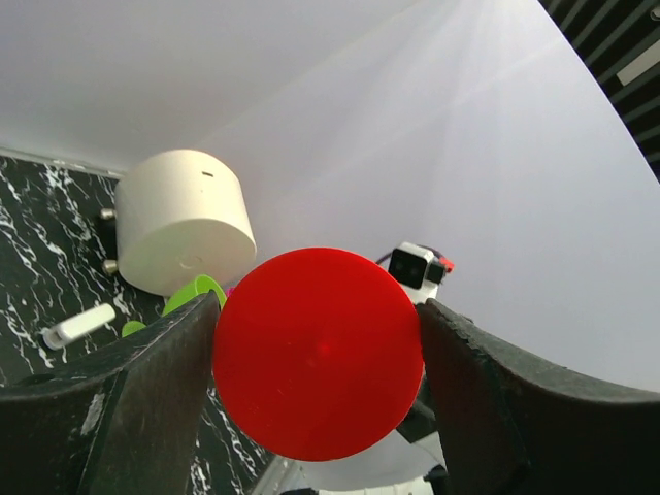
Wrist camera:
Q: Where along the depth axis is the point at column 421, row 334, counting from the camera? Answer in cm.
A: about 14.0 cm
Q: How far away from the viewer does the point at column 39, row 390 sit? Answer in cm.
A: about 6.1 cm
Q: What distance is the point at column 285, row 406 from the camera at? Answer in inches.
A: about 5.5 in
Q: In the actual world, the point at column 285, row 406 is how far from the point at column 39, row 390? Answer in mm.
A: about 91 mm
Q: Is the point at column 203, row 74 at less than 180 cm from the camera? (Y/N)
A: Y
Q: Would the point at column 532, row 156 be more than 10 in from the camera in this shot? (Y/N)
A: Y
